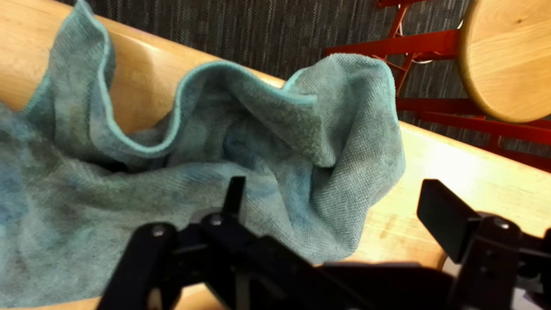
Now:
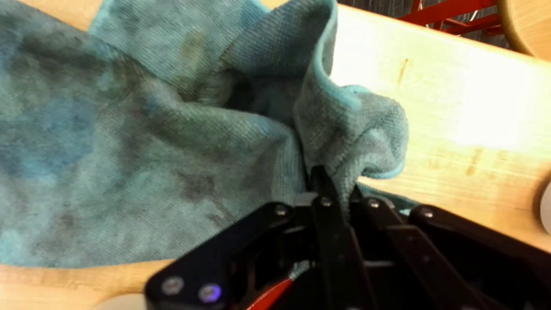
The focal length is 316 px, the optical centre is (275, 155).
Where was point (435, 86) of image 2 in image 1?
hidden
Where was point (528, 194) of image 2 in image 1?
[434, 258]
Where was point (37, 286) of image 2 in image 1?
out of view
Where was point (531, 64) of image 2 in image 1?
[448, 146]
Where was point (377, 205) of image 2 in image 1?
on the gripper
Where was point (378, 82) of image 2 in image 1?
hidden
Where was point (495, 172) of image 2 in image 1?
[405, 238]
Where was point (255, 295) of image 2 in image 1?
on the gripper
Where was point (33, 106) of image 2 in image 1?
out of view
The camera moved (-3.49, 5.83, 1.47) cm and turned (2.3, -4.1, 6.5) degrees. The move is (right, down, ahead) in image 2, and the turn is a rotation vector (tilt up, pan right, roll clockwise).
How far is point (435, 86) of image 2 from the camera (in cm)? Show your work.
Match in image 1: hidden, so can't triangulate
Depth by eye ~ 24.3 cm
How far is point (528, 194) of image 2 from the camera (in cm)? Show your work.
Match in image 1: (434, 258)
Lens distortion: small
Corrected for the turn = (434, 258) rotated by (-2.3, 4.1, -6.5) degrees = (478, 256)
Disparity in y = 256 - 194 = 62 px
Pixels from centre = 256 - 155 = 101 px
Depth = (focal length * move down - pixels from centre * move ahead) / disparity = (316 * 5.83 - 101 * 1.47) / 62 = (1842.28 - 148.47) / 62 = 1693.81 / 62 = 27.3 cm
